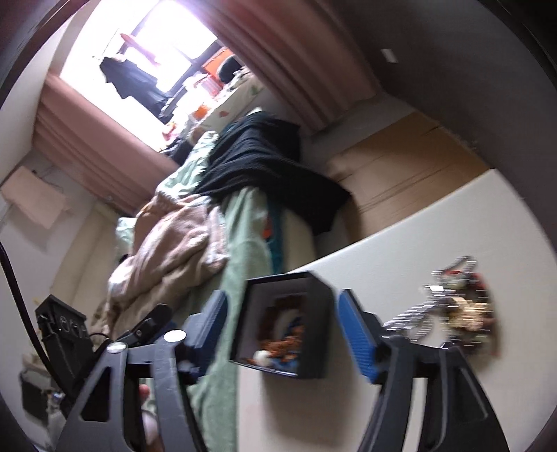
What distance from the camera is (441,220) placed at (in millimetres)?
195

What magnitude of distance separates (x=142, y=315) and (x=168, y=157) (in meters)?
1.502

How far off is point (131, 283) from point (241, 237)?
406 mm

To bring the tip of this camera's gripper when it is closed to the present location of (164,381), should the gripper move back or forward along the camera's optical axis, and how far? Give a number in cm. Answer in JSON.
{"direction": "back", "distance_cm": 8.2}

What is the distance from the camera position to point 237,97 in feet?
4.086

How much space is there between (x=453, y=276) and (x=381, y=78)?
4.804 ft

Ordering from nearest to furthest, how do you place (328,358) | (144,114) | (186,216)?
1. (328,358)
2. (186,216)
3. (144,114)

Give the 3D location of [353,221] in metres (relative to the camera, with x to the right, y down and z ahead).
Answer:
(0.290, -0.071, 0.838)

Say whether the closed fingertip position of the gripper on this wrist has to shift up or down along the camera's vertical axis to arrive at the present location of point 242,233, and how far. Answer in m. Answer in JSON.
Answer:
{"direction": "up", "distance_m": 0.049}

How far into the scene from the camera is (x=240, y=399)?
0.240 metres

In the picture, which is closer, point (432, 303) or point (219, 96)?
point (432, 303)

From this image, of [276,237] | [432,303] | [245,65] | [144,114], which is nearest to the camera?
[432,303]

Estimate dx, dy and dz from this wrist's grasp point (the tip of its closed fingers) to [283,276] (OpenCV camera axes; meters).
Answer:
(0.001, 0.006, 0.114)

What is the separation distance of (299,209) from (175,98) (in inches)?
56.23

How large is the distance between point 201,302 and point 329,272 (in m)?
0.300

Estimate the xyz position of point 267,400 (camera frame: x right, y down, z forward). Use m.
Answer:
(-0.018, 0.207, 0.218)

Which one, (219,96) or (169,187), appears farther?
(219,96)

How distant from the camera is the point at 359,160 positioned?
0.997 meters

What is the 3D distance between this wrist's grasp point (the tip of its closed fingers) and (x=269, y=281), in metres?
0.137

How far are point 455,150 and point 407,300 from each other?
862mm

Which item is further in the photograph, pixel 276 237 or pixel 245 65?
pixel 245 65

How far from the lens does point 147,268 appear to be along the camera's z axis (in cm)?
49.9

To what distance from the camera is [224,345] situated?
0.324 m

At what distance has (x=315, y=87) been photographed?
1.109m

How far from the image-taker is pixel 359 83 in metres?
1.069

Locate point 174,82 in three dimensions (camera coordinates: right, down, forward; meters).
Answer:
(-1.209, -1.759, 1.708)

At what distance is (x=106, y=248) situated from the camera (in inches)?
64.19
